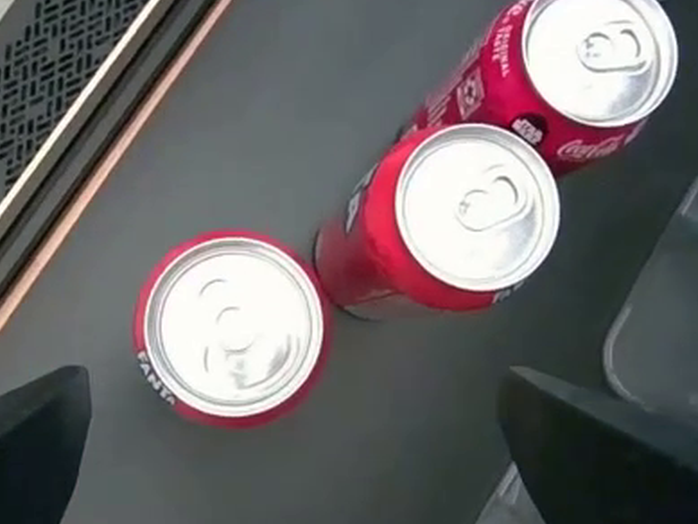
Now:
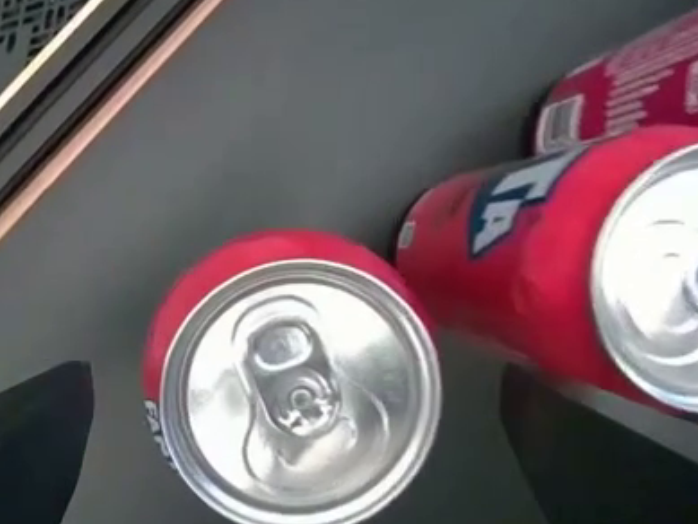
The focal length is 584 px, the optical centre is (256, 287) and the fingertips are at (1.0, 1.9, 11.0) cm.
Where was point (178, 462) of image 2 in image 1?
[161, 375]
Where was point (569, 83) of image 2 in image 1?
[410, 119]
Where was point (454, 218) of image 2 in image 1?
[338, 217]
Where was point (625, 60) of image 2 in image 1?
[432, 97]
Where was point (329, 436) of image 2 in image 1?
[257, 349]
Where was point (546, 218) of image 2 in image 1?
[371, 194]
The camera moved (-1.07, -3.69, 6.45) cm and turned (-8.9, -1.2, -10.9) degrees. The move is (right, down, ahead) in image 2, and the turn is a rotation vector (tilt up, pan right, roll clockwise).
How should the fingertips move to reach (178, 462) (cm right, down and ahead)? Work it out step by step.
Same point in image 1: (161, 375)
Lens distortion: small
Corrected for the turn = (161, 375) rotated by (8.9, 1.2, 10.9) degrees = (168, 266)
Parallax in y = 266 - 462 = -196 px
Pixels from centre = 266 - 287 = -21 px
Depth = (focal length * move down - pixels from centre * move ahead) / parallax = (584 * (-3.69) - (-21) * 6.45) / (-196) = (-2154.96 - (-135.45)) / (-196) = -2019.51 / (-196) = 10.3 cm
Right of the camera = (x - centre x) * depth / focal length = (178 - 256) * 10.3 / 584 = -1.4 cm
Down from the camera = (y - centre y) * depth / focal length = (462 - 287) * 10.3 / 584 = 3.1 cm
Offset = (right, down, depth) - fingertips = (-1.4, 3.1, 10.3) - (1.0, 1.9, 11.0) = (-2.4, 1.2, -0.7) cm
Is that point where the fingertips would close? maybe
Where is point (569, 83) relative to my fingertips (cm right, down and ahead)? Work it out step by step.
Same point in image 1: (410, 119)
Lens distortion: small
Corrected for the turn = (410, 119) rotated by (8.9, 1.2, 10.9) degrees = (472, 51)
Parallax in x = 472 - 569 = -97 px
Pixels from centre = 472 - 256 = 216 px
Depth = (focal length * move right - pixels from centre * move ahead) / parallax = (584 * (-1.07) - 216 * 6.45) / (-97) = (-624.88 - 1393.2) / (-97) = -2018.08 / (-97) = 20.8 cm
Right of the camera: about 11.3 cm
Down from the camera: about -7.4 cm
Offset = (right, down, depth) - fingertips = (11.3, -7.4, 20.8) - (1.0, 1.9, 11.0) = (10.3, -9.3, 9.8) cm
Is that point where the fingertips would close? no
